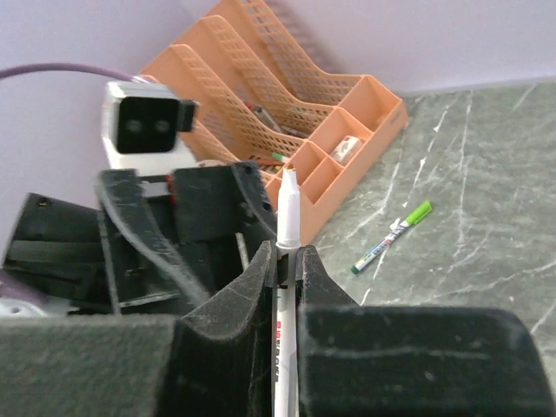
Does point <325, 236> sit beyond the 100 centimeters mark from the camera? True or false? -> False.
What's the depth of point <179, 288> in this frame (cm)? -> I'd estimate 19 centimeters.
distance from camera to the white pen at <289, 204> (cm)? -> 15 centimeters from the camera.
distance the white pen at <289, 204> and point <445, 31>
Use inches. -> Roughly 23 inches.
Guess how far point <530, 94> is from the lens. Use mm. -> About 530 millimeters.
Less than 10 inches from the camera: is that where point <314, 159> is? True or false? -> False.
